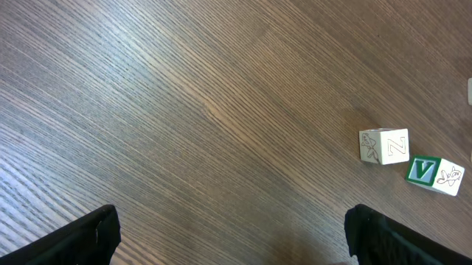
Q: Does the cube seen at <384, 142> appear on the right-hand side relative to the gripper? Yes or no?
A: Yes.
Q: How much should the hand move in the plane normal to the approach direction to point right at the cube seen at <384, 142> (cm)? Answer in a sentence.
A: In the gripper's own frame, pointing the fingers straight at the cube seen at <384, 142> calls for a shift of 13.2 centimeters to the right and 2.9 centimeters down.
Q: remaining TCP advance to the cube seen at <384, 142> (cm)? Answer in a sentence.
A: To be level with the cube seen at <384, 142>, the gripper must still advance 11.7 centimeters.
